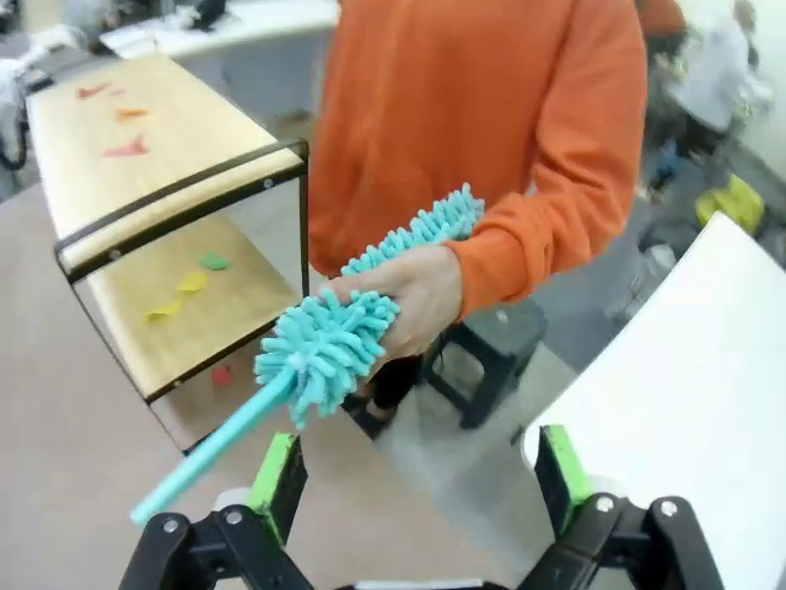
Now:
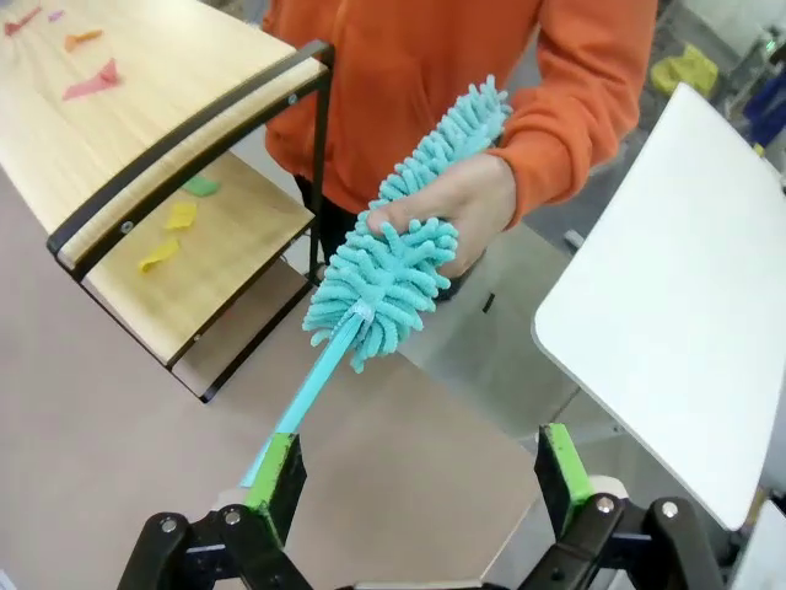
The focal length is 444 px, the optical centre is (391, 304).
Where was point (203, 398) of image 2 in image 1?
[185, 452]
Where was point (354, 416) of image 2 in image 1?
[321, 499]
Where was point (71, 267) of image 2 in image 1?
[68, 272]
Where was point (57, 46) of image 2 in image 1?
[109, 115]
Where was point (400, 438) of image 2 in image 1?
[363, 529]
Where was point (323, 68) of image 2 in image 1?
[299, 160]
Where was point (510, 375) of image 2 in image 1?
[529, 510]
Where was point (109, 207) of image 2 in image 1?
[104, 232]
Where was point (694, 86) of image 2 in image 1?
[736, 218]
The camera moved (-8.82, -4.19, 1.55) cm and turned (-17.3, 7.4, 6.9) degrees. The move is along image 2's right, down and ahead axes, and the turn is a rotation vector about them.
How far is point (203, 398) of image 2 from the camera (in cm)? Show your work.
In image 1: (185, 452)
Lens distortion: too large to triangulate
Depth ≈ 48.3 cm
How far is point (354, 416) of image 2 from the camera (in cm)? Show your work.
In image 1: (321, 499)
Lens distortion: too large to triangulate
Depth ≈ 51.5 cm
